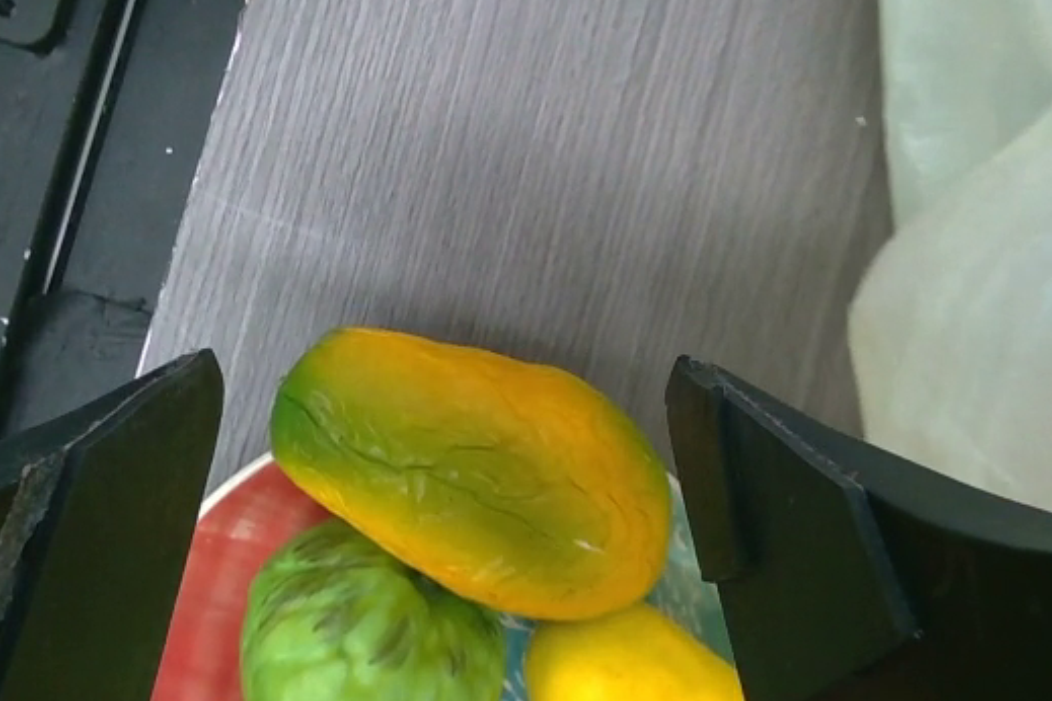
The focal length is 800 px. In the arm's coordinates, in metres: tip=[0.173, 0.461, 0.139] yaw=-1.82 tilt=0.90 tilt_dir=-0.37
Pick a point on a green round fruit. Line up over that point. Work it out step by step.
Green round fruit: pixel (367, 663)
Going straight down, the gripper lands at: (425, 365)
Error right in the image: about -0.014 m
Error up in the image: about -0.072 m
Image right, in the arm's axes = (cos(yaw), sin(yaw)) = (cos(-1.82), sin(-1.82)) = (-0.247, -0.969)
Image up, in the arm's axes = (-sin(yaw), cos(yaw)) = (0.969, -0.247)
Move = error right * image right + error up * image up = -0.014 * (-0.247, -0.969) + (-0.072) * (0.969, -0.247) = (-0.066, 0.031) m
Target = tip + move = (0.173, 0.461) + (-0.066, 0.031) = (0.107, 0.492) m
Length of the move = sqrt((-0.066)^2 + 0.031^2) = 0.073 m
Lined up already (within 0.02 m)? 0.073 >= 0.02, so no
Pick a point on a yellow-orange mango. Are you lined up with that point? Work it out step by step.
Yellow-orange mango: pixel (469, 466)
Going straight down, the gripper lands at: (425, 365)
Error right in the image: about 0.009 m
Error up in the image: about -0.023 m
Image right, in the arm's axes = (cos(yaw), sin(yaw)) = (cos(-1.82), sin(-1.82)) = (-0.247, -0.969)
Image up, in the arm's axes = (-sin(yaw), cos(yaw)) = (0.969, -0.247)
Move = error right * image right + error up * image up = 0.009 * (-0.247, -0.969) + (-0.023) * (0.969, -0.247) = (-0.025, -0.003) m
Target = tip + move = (0.173, 0.461) + (-0.025, -0.003) = (0.148, 0.458) m
Length of the move = sqrt((-0.025)^2 + (-0.003)^2) = 0.025 m
Lined up (within 0.02 m)? 0.025 >= 0.02, so no
